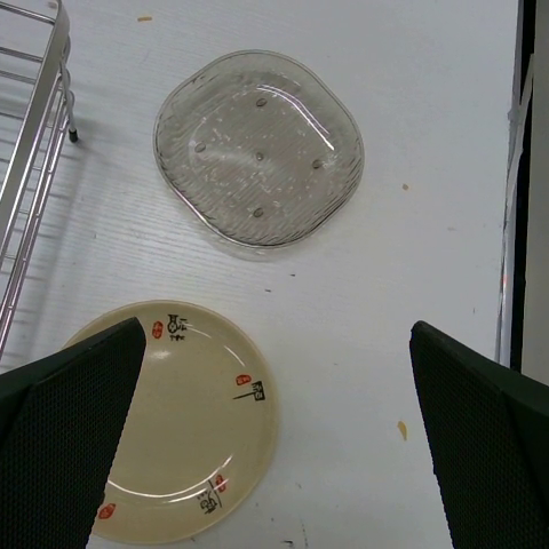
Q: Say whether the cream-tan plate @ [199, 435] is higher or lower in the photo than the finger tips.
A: The cream-tan plate @ [199, 435] is lower in the photo.
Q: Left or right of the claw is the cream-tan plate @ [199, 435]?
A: It's left for the cream-tan plate @ [199, 435].
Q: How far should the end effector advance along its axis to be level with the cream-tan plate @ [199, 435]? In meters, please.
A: Still 0.029 meters.
